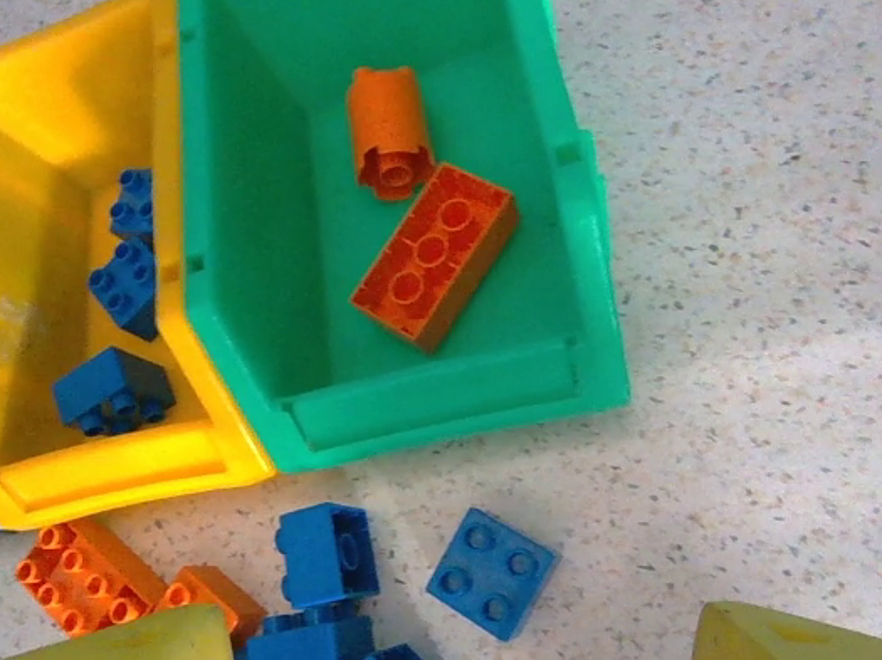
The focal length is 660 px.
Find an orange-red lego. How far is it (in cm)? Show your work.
Pixel: (461, 220)
Endpoints: (390, 327), (487, 182)
Size in pixels = sqrt((487 - 390)^2 + (327 - 182)^2) = 174 px
Real size: about 6.3 cm
Depth = focal length * real size / size in pixels = 660 * 6.3 / 174 = 23.9 cm
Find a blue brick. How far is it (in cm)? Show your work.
Pixel: (491, 573)
Endpoints: (447, 550), (536, 601)
Size in pixels = sqrt((536 - 447)^2 + (601 - 550)^2) = 103 px
Real size: about 3.2 cm
Depth = focal length * real size / size in pixels = 660 * 3.2 / 103 = 20.5 cm
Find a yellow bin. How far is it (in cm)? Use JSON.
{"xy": [29, 128], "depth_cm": 28.1}
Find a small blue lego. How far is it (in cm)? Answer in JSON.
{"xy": [118, 392], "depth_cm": 25.1}
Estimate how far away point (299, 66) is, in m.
0.270
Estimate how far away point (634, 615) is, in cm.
21.1
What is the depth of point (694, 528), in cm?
21.3
